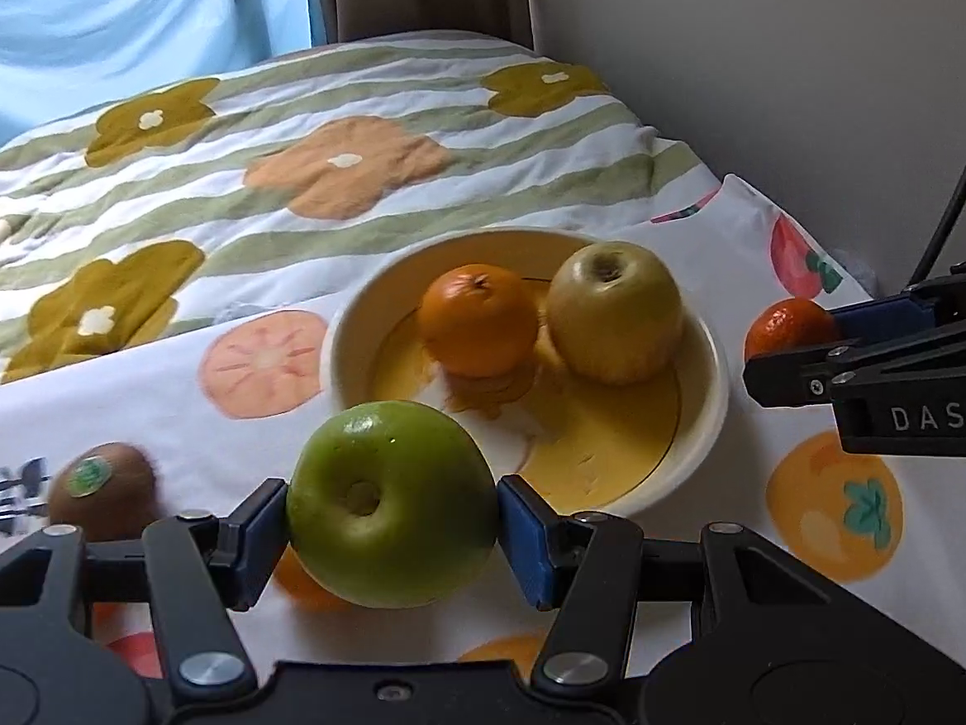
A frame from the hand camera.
> Confirm or deny: the green apple is wider than 0.021 m. Write 1 for yes and 0 for no.
1
> Camera-to-kiwi range? No need to be exact.
The depth of the kiwi is 0.26 m.
> I'd like the distance from the camera to the green apple. No need to be exact.
The distance from the camera to the green apple comes out to 0.13 m.
> From this vantage point, how far off is the cream bowl? No need to be exact.
In this image, the depth of the cream bowl is roughly 0.26 m.
